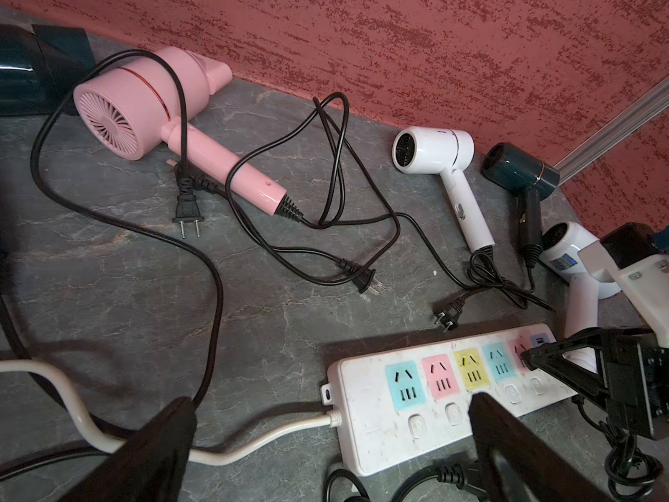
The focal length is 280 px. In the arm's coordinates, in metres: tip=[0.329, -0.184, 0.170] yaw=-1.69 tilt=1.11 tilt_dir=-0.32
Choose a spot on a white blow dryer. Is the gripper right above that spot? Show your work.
White blow dryer: pixel (430, 150)
Going straight down, the gripper lands at: (255, 434)
Error right in the image: about 0.196 m
Error up in the image: about 0.335 m
Image right, in the arm's axes = (cos(yaw), sin(yaw)) = (cos(-1.69), sin(-1.69)) = (-0.119, -0.993)
Image up, in the arm's axes = (-sin(yaw), cos(yaw)) = (0.993, -0.119)
Move = error right * image right + error up * image up = 0.196 * (-0.119, -0.993) + 0.335 * (0.993, -0.119) = (0.309, -0.234) m
New position = tip + move = (0.329, -0.184) + (0.309, -0.234) = (0.638, -0.418) m
Distance to move = sqrt(0.309^2 + (-0.234)^2) = 0.388 m
Lined up (within 0.02 m)? 0.388 >= 0.02, so no
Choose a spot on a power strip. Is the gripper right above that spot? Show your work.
Power strip: pixel (399, 394)
Going straight down, the gripper lands at: (255, 434)
Error right in the image: about 0.114 m
Error up in the image: about 0.028 m
Image right, in the arm's axes = (cos(yaw), sin(yaw)) = (cos(-1.69), sin(-1.69)) = (-0.119, -0.993)
Image up, in the arm's axes = (-sin(yaw), cos(yaw)) = (0.993, -0.119)
Move = error right * image right + error up * image up = 0.114 * (-0.119, -0.993) + 0.028 * (0.993, -0.119) = (0.014, -0.117) m
New position = tip + move = (0.329, -0.184) + (0.014, -0.117) = (0.343, -0.301) m
Distance to move = sqrt(0.014^2 + (-0.117)^2) = 0.118 m
Lined up (within 0.02 m)? 0.118 >= 0.02, so no
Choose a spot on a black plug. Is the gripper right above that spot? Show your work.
Black plug: pixel (363, 279)
Going straight down, the gripper lands at: (255, 434)
Error right in the image: about 0.093 m
Error up in the image: about 0.136 m
Image right, in the arm's axes = (cos(yaw), sin(yaw)) = (cos(-1.69), sin(-1.69)) = (-0.119, -0.993)
Image up, in the arm's axes = (-sin(yaw), cos(yaw)) = (0.993, -0.119)
Move = error right * image right + error up * image up = 0.093 * (-0.119, -0.993) + 0.136 * (0.993, -0.119) = (0.124, -0.109) m
New position = tip + move = (0.329, -0.184) + (0.124, -0.109) = (0.453, -0.293) m
Distance to move = sqrt(0.124^2 + (-0.109)^2) = 0.165 m
Lined up (within 0.02 m)? 0.165 >= 0.02, so no
